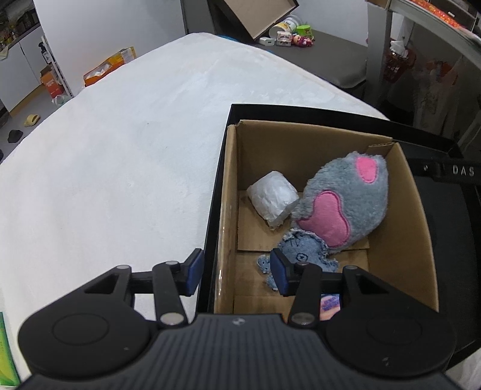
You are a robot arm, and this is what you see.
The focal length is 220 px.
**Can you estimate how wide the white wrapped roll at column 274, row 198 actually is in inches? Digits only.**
1.7

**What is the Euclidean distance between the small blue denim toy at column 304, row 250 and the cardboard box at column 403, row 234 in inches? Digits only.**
3.5

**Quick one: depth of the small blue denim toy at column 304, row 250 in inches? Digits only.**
7.0

